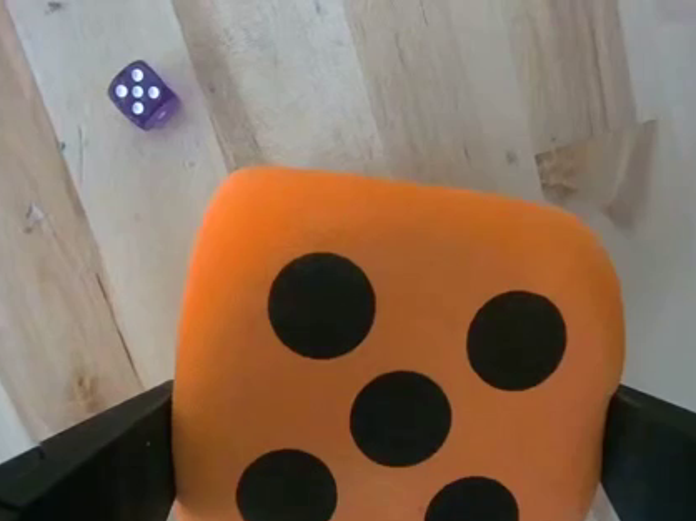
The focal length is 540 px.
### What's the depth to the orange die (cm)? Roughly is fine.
9

